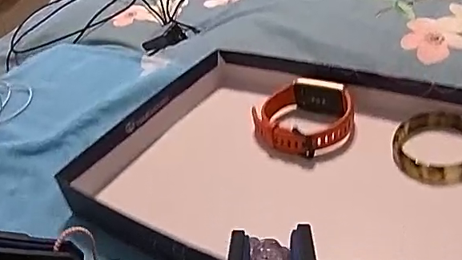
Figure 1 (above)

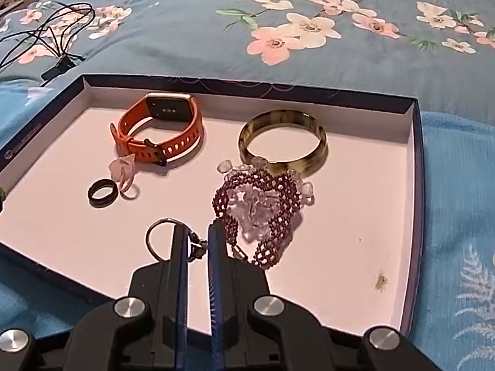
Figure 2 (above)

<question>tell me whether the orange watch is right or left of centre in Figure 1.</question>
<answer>right</answer>
